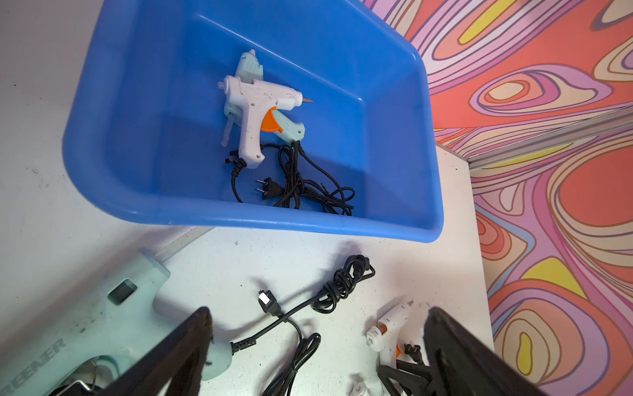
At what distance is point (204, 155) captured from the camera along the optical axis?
277 millimetres

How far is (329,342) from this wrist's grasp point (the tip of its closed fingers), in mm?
278

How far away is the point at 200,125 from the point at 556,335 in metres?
0.869

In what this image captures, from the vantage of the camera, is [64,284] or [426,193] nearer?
[64,284]

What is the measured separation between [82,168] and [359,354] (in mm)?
391

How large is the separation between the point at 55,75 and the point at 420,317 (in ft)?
2.033

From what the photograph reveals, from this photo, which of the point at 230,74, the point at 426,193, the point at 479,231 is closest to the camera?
the point at 230,74

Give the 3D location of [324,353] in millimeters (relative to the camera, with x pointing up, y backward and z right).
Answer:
(-214, -318, 10)

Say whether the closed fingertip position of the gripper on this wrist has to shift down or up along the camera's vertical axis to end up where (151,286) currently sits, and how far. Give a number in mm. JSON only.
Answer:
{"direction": "down", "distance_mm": 28}

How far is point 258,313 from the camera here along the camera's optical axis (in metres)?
0.280

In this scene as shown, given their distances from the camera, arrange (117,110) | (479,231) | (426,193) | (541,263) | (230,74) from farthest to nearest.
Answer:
(479,231) > (541,263) > (426,193) > (230,74) > (117,110)

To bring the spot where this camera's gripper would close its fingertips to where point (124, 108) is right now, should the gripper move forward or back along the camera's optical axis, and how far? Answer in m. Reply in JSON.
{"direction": "forward", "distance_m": 0.059}

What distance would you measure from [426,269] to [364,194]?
0.229 meters

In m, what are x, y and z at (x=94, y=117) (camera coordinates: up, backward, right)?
(0.043, -0.131, -0.133)

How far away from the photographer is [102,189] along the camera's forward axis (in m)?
0.128

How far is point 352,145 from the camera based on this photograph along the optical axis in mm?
429

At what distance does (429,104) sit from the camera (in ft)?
1.218

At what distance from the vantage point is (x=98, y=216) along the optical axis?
0.214 meters

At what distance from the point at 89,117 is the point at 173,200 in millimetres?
62

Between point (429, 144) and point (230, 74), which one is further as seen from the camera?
point (429, 144)

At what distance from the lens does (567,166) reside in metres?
0.574

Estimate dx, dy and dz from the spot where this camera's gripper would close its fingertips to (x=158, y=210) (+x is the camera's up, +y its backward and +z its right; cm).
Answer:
(4.1, -4.5, -10.1)

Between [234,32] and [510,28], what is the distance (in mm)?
441

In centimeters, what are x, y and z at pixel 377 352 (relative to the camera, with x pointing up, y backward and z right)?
(-24.7, -36.9, 10.0)

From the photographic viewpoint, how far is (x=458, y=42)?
385 mm

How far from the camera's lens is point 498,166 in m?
0.703

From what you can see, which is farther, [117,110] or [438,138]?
[438,138]
